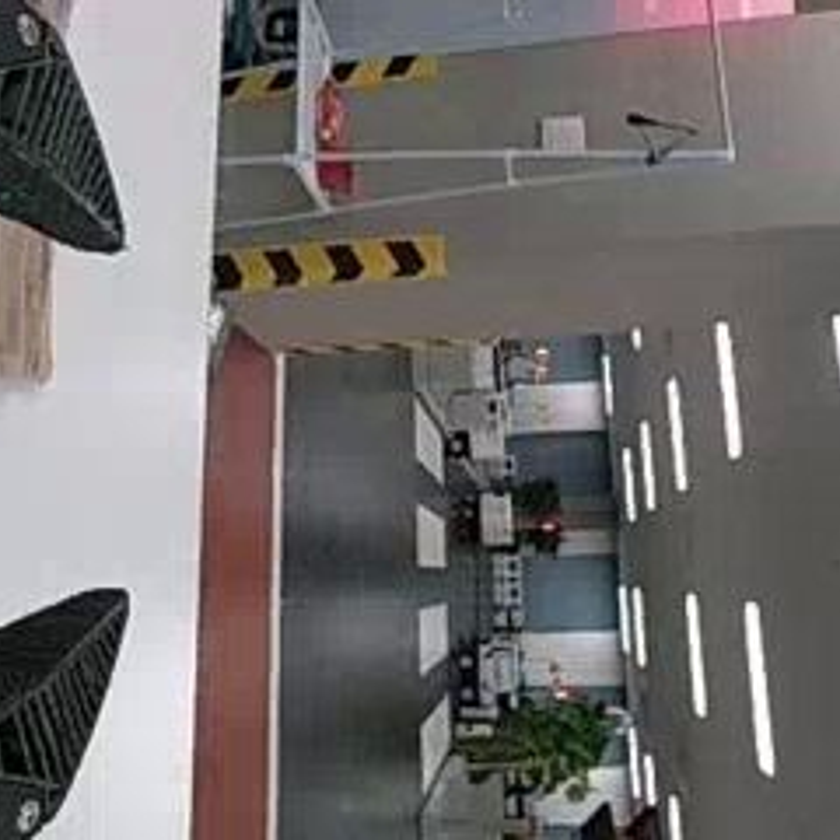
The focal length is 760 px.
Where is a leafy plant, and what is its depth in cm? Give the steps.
Pixel: (547, 743)
Opposite edges: (528, 784), (543, 705)
Apparent span = sqrt((543 - 528)^2 + (784 - 705)^2) = 80 px
Actual span ≈ 92.2 cm
Distance = focal length * actual span / apparent span = 760 * 92.2 / 80 = 875.9 cm
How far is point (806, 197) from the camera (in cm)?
206.5
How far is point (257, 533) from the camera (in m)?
2.923
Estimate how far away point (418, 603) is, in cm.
658.1
